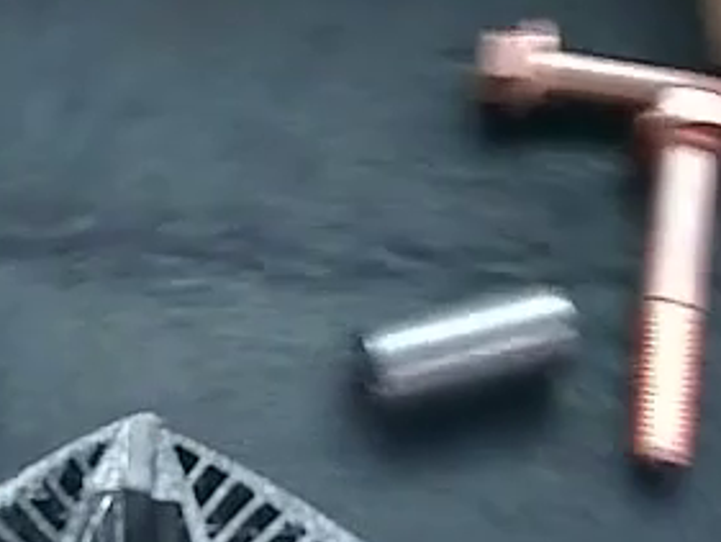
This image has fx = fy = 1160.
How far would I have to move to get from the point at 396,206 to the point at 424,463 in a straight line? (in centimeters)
Around 5.2 cm.

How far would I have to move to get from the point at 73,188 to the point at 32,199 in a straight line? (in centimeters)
Around 0.8 cm.

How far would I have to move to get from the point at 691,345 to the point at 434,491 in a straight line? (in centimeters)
Around 5.2 cm.

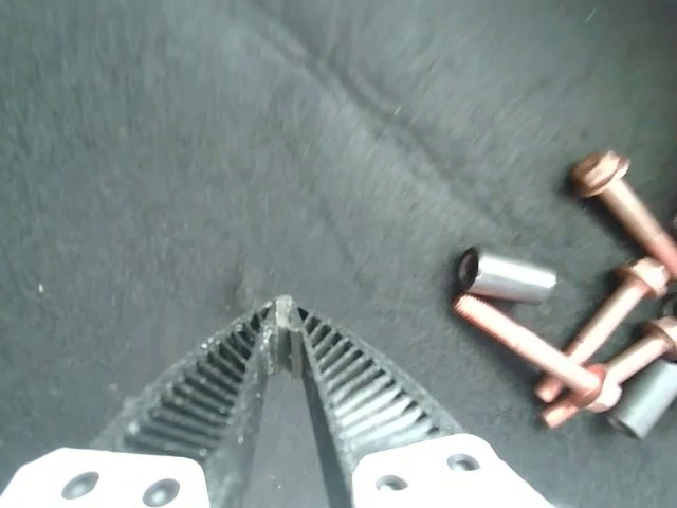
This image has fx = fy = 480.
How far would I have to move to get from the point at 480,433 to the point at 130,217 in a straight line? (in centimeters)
Around 15.8 cm.

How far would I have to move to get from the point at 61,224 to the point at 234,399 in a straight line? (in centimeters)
Around 10.7 cm.

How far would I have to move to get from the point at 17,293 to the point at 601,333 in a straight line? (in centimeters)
Around 21.6 cm.

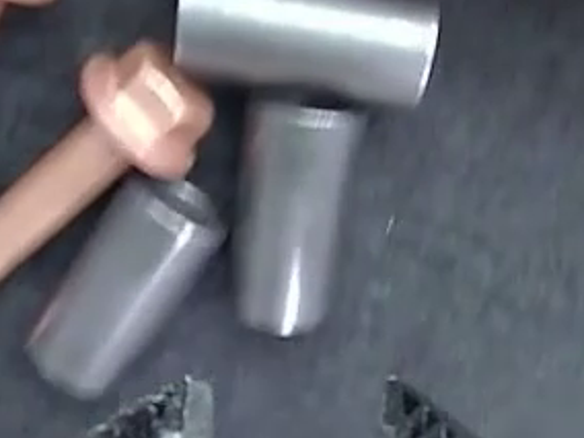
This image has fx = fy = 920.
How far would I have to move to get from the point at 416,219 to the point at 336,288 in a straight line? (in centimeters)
Around 1.9 cm.

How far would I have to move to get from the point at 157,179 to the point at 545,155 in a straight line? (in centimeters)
Around 6.4 cm.

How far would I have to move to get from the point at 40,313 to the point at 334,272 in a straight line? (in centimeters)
Around 5.4 cm.

